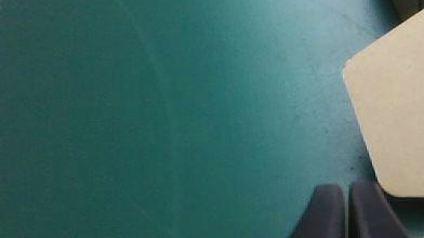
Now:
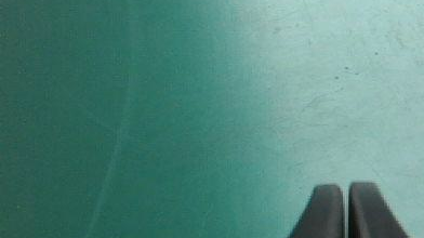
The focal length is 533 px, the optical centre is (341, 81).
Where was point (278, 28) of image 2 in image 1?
[297, 116]
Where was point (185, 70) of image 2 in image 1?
[220, 167]
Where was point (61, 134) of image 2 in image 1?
out of view
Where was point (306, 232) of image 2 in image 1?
on the gripper
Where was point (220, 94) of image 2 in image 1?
[252, 192]
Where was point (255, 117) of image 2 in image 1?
[284, 215]
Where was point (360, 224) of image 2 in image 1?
on the gripper
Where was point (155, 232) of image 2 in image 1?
out of view
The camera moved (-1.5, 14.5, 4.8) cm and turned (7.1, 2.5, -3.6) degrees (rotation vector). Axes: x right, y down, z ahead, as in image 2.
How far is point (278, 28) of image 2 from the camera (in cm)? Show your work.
Same point in image 1: (297, 116)
Lens distortion: small
With the camera's turn undone = (297, 116) rotated by (-7.1, -2.5, 3.6) degrees = (268, 180)
Shift in y = 180 − 28 = 152 px
Pixels from centre = 180 − 81 = 99 px
Depth = (focal length × move down − pixels from centre × move ahead) ÷ shift = (533 × 14.5 − 99 × 4.8) ÷ 152 = (7728.5 − 475.2) ÷ 152 = 7253.3 ÷ 152 = 47.7 cm
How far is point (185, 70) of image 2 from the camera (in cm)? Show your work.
Same point in image 1: (220, 167)
Lens distortion: small
With the camera's turn undone = (220, 167) rotated by (-7.1, -2.5, 3.6) degrees = (184, 229)
Shift in y = 229 − 70 = 159 px
Pixels from centre = 229 − 81 = 148 px
Depth = (focal length × move down − pixels from centre × move ahead) ÷ shift = (533 × 14.5 − 148 × 4.8) ÷ 159 = (7728.5 − 710.4) ÷ 159 = 7018.1 ÷ 159 = 44.1 cm
